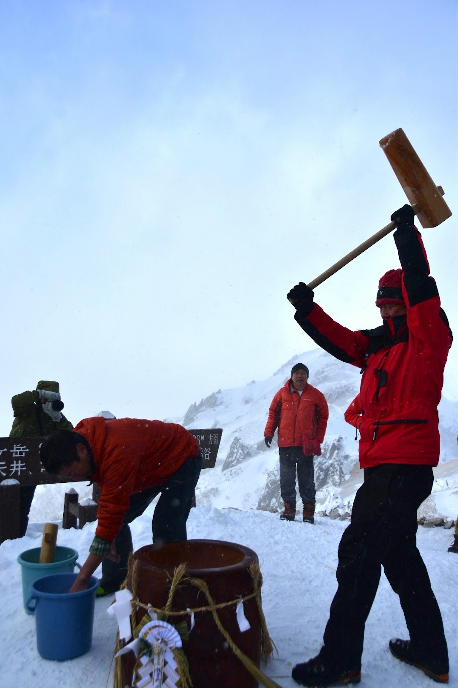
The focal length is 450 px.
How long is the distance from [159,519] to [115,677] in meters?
0.93

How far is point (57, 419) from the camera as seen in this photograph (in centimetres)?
536

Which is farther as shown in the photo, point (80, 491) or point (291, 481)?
point (80, 491)

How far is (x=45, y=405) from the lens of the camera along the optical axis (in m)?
5.27

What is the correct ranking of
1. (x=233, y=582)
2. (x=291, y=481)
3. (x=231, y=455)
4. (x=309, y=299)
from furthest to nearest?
(x=231, y=455) > (x=291, y=481) > (x=309, y=299) > (x=233, y=582)

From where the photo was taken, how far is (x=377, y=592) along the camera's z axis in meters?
3.34

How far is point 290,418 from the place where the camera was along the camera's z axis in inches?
252

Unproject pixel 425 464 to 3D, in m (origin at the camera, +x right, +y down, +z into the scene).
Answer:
(0.94, 0.57, 2.15)

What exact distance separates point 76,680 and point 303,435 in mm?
4414

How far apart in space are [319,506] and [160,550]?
29.2ft

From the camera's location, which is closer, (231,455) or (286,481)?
(286,481)

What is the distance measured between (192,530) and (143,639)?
293 centimetres

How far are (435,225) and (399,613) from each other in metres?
2.51

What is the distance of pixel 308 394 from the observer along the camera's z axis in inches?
254

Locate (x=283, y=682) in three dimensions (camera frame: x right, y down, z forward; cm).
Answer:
(26, 161, 214)

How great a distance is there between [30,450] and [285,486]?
3367 millimetres

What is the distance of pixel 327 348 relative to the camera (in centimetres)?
265

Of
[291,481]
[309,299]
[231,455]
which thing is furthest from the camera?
[231,455]

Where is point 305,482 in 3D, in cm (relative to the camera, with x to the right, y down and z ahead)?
(105, 191, 620)

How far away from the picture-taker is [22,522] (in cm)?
488

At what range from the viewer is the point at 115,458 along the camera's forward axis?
2.48 metres

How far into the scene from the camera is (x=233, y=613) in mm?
1917

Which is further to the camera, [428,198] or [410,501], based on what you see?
[428,198]
